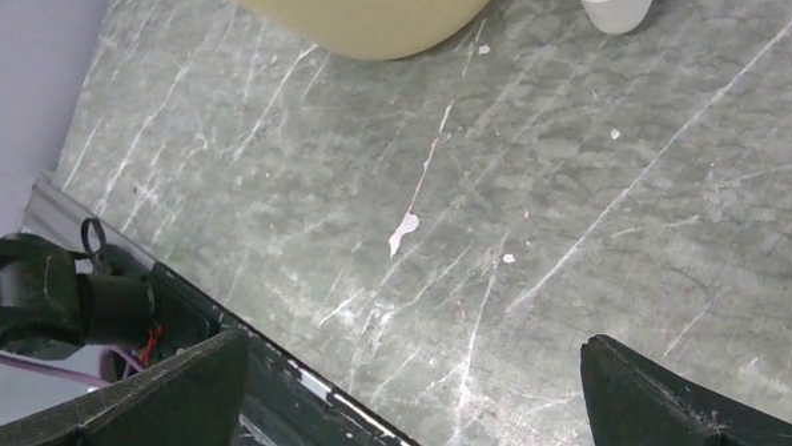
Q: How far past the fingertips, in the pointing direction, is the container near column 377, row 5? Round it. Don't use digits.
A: Twenty-six centimetres
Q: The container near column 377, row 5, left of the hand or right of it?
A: Left
